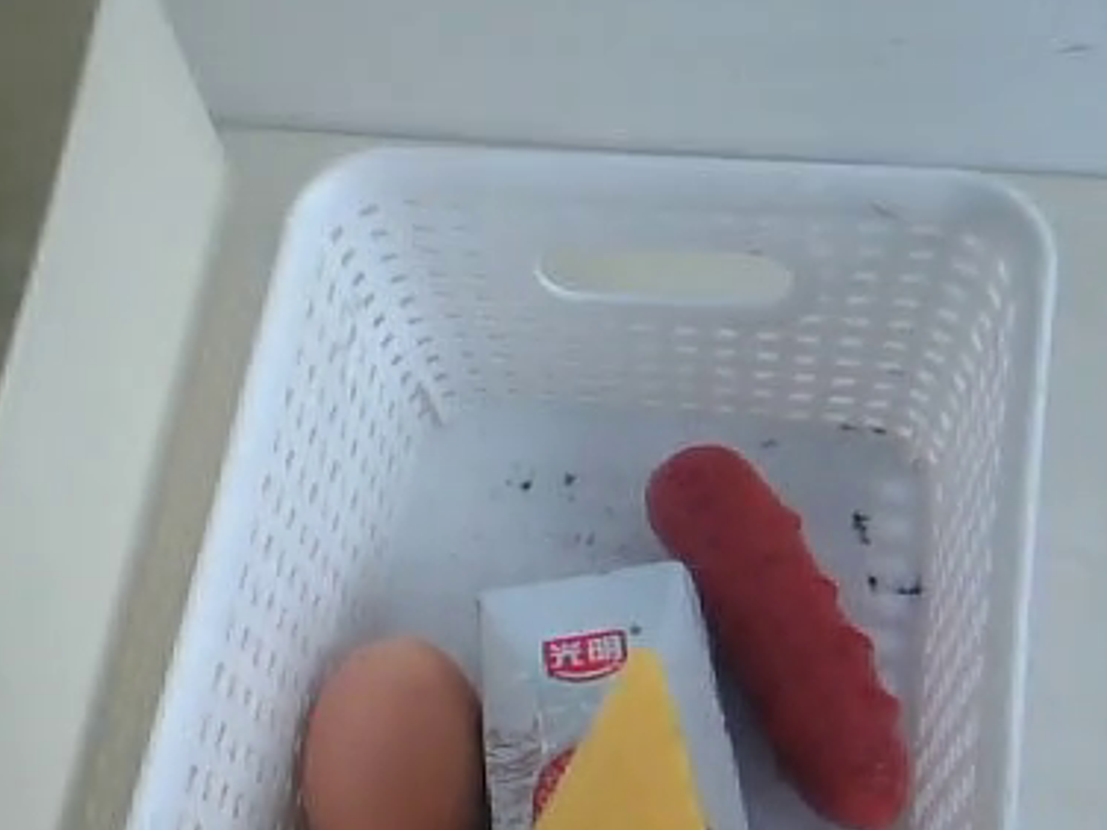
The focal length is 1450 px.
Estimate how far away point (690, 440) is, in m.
0.355
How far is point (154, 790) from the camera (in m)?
0.258
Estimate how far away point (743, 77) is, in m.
0.363
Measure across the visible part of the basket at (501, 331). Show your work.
True size ≈ 14.7 cm
Edges: (158, 727), (1013, 782)
Size in pixels = √((1013 - 158)² + (782 - 727)²) = 857 px
